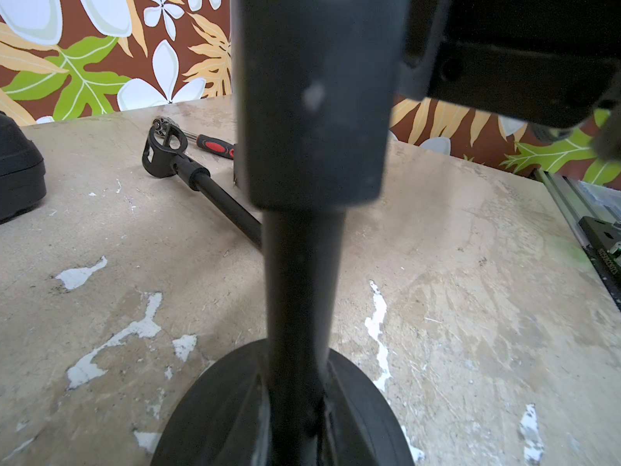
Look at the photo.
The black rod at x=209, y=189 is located 7.6 in from the end effector's fingertips.
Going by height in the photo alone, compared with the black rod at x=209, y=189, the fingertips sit lower.
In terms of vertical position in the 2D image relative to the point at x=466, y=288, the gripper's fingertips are further down.
